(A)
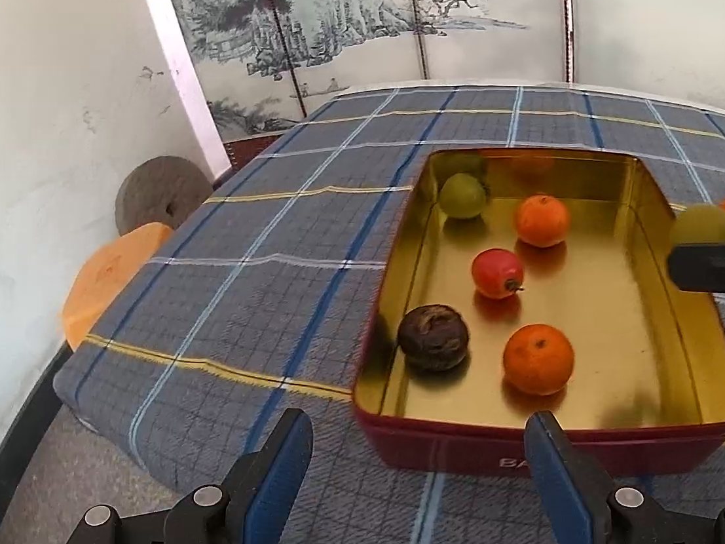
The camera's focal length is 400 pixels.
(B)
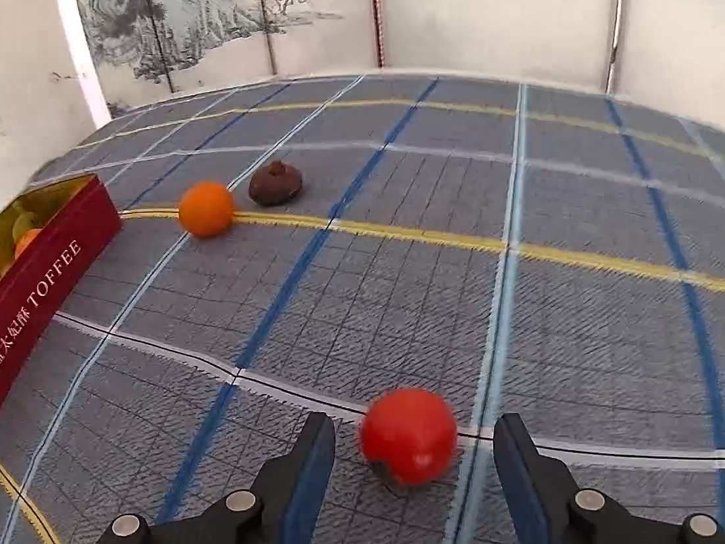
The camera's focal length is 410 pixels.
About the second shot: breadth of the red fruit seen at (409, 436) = 0.030 meters
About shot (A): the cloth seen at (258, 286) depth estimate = 0.302 meters
